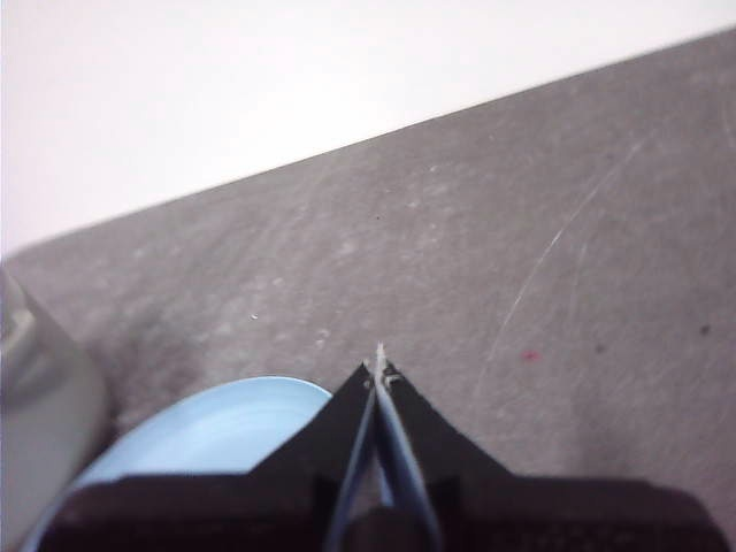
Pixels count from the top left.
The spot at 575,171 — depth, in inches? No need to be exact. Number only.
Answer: 18
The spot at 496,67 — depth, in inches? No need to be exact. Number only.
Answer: 28
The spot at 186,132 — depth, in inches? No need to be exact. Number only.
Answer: 32
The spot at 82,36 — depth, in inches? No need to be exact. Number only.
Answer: 30
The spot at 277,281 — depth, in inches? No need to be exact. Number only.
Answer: 19
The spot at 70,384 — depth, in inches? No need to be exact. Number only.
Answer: 13
